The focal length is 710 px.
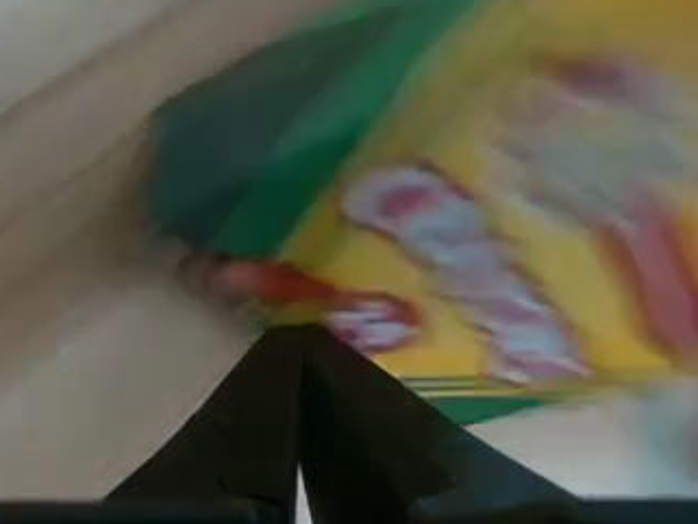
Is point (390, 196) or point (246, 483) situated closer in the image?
point (246, 483)

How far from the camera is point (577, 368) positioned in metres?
0.124

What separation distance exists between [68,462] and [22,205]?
0.040 meters

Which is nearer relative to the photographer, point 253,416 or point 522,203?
point 253,416

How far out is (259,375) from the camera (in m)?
0.086

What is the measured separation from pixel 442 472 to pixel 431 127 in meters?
0.056

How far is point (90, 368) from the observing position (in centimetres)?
10.1

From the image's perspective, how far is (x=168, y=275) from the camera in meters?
0.107

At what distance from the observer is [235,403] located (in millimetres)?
77

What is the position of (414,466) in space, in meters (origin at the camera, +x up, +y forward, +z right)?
(-0.018, 0.066, 0.006)

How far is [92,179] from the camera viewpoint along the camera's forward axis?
0.318 feet

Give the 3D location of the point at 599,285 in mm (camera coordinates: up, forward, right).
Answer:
(-4, 121, 39)

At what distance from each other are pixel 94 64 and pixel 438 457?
68mm

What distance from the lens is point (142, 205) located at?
10.3 cm

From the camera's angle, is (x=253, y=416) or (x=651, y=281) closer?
(x=253, y=416)

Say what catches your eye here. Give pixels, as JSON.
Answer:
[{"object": "crayon box", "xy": [579, 203]}]

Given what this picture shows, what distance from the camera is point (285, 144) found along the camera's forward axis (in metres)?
0.100
